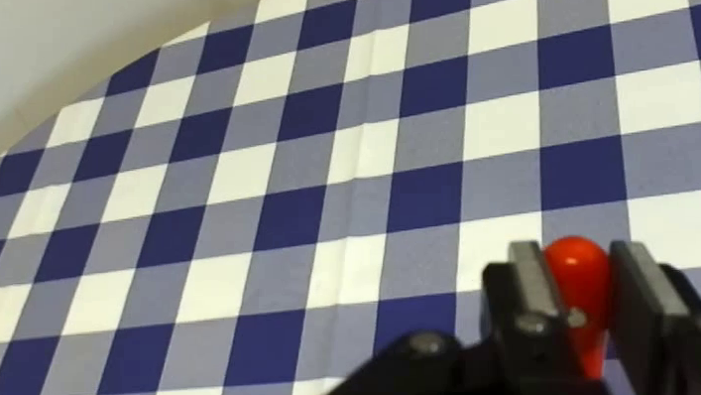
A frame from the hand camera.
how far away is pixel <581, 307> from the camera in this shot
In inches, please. About 6 in from the camera.
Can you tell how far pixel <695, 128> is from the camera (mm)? Close to 347 mm.
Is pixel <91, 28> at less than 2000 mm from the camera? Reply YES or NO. YES
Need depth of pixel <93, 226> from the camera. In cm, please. Maybe 51 cm.
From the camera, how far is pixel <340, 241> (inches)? Depth: 16 in.
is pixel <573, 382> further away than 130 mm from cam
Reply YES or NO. NO
